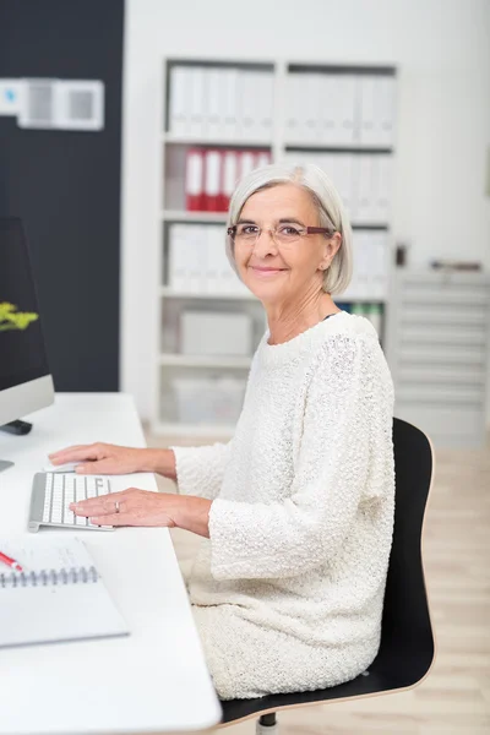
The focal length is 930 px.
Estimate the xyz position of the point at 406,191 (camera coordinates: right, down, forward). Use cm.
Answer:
(92, -100, 528)

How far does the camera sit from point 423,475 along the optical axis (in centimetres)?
154

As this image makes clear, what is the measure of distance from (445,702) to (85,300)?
353 cm

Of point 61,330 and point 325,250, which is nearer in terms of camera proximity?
point 325,250

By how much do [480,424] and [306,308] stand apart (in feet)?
12.1

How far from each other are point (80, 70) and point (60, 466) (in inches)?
152

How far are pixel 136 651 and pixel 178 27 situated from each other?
15.1ft

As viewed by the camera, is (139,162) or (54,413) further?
(139,162)

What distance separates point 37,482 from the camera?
5.50 ft

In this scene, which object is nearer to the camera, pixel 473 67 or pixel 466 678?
pixel 466 678

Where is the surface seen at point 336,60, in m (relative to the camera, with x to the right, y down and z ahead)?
(0.47, -1.60, 4.82)

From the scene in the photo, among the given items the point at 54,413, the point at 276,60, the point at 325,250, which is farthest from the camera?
the point at 276,60

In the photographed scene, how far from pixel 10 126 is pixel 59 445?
3601 mm

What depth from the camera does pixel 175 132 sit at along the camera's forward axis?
4910 millimetres

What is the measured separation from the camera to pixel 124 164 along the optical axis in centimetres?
518

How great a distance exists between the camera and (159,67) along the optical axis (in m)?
4.95

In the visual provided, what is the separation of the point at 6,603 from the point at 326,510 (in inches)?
18.7

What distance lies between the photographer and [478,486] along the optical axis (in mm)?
4336

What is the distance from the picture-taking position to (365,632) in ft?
4.90

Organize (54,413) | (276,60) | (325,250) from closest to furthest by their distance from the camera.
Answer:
(325,250)
(54,413)
(276,60)

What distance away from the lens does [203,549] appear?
173cm

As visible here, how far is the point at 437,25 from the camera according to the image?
16.9 ft

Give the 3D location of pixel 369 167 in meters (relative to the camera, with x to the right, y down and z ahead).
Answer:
(0.66, -1.06, 4.91)
